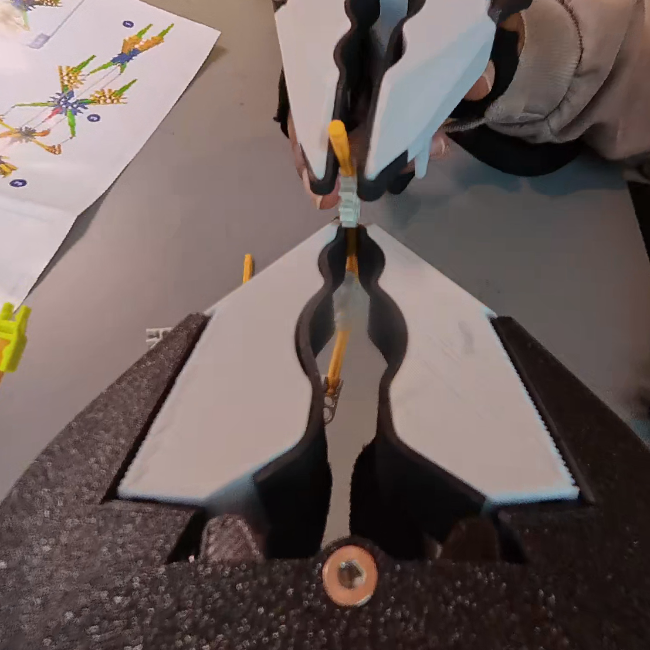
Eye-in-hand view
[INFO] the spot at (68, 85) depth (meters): 0.276
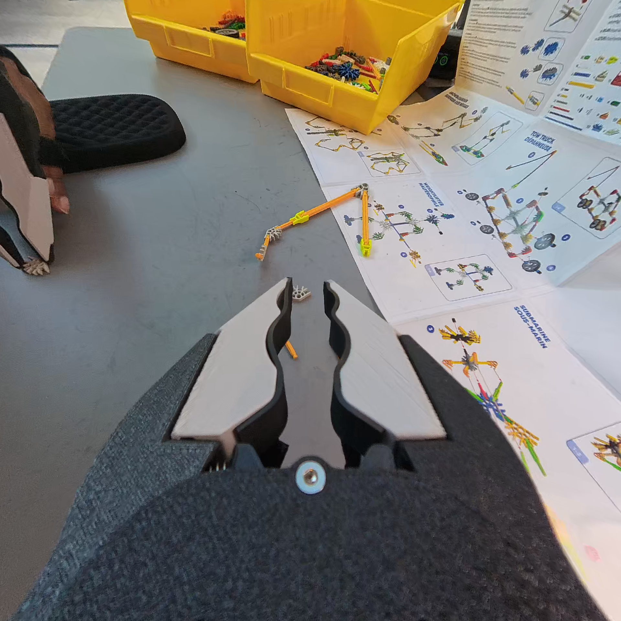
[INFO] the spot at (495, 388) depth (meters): 0.197
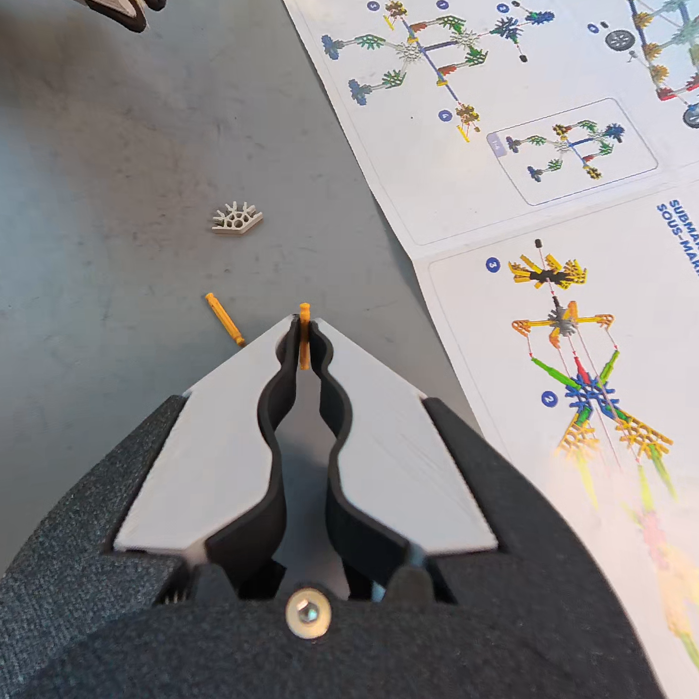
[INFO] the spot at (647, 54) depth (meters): 0.235
